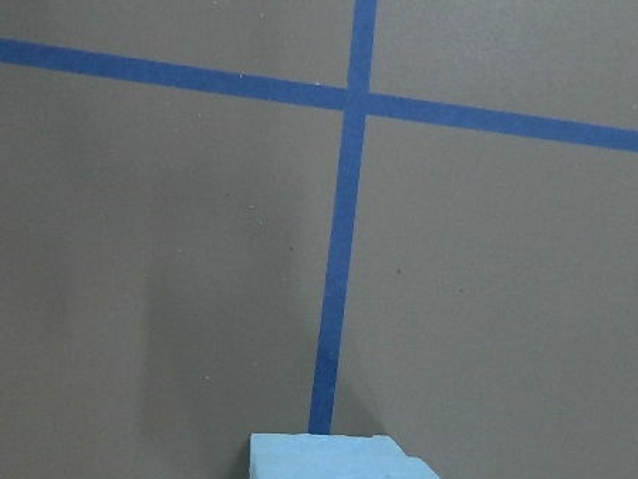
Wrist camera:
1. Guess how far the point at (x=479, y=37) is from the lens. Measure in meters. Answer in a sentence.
The point at (x=479, y=37) lies at roughly 0.299 m from the camera.
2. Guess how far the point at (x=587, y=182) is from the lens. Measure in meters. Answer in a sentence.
The point at (x=587, y=182) lies at roughly 0.299 m from the camera.
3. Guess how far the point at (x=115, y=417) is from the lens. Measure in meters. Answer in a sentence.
The point at (x=115, y=417) lies at roughly 0.271 m from the camera.
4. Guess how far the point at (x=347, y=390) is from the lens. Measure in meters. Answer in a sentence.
The point at (x=347, y=390) lies at roughly 0.282 m from the camera.
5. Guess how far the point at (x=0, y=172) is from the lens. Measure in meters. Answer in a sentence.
The point at (x=0, y=172) lies at roughly 0.273 m from the camera.
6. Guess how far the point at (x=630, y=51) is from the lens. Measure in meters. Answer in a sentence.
The point at (x=630, y=51) lies at roughly 0.306 m from the camera.
